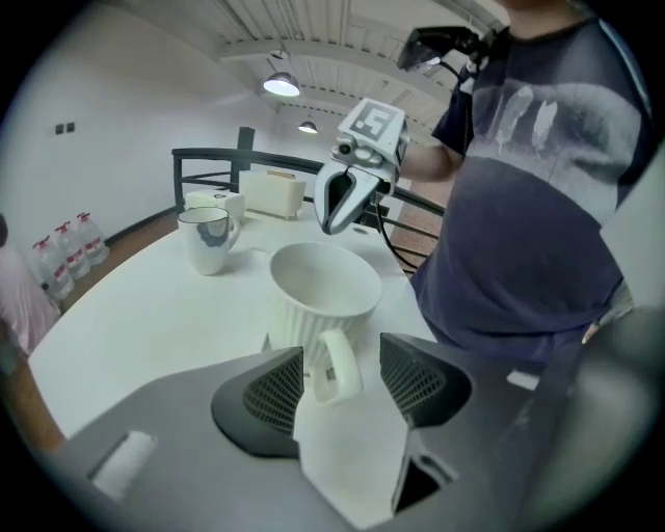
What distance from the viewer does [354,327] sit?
9.9 cm

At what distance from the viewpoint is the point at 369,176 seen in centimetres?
19.9

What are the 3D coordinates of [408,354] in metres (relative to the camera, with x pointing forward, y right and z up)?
(0.075, 0.040, -0.051)

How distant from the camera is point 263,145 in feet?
9.716

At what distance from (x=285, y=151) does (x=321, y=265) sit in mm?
4178

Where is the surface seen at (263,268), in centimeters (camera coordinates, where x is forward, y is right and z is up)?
(27.3, -13.4, -0.9)

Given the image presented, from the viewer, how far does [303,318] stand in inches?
3.48

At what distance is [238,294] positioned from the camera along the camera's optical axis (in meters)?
0.209

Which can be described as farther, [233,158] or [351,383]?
[233,158]

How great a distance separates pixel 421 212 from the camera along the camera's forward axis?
12.570 feet

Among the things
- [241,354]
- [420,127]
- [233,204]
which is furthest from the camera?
[420,127]

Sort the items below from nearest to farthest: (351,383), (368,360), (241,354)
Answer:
(351,383) → (241,354) → (368,360)

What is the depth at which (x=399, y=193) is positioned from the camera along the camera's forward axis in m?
0.931

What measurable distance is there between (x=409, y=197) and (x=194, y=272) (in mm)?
1130

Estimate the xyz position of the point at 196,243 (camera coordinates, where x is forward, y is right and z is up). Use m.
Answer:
(0.172, -0.191, 0.027)

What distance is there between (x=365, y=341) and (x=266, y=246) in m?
0.279

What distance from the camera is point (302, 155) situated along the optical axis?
3.267 m

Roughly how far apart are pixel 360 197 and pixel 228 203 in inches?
12.44

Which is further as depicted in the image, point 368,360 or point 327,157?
point 327,157

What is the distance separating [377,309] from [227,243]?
0.889 feet

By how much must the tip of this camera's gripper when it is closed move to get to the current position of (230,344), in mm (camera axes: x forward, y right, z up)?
(37, -129, -39)

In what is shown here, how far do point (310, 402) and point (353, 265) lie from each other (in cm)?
14.5

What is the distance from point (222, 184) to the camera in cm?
84.3

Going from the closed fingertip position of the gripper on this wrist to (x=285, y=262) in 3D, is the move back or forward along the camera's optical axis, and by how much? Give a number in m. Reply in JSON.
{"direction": "forward", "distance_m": 0.025}

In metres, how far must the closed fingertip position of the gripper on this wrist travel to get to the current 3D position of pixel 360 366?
0.094

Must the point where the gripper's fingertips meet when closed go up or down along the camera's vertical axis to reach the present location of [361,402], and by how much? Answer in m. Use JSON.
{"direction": "down", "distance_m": 0.094}

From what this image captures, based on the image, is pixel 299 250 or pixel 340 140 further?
pixel 340 140
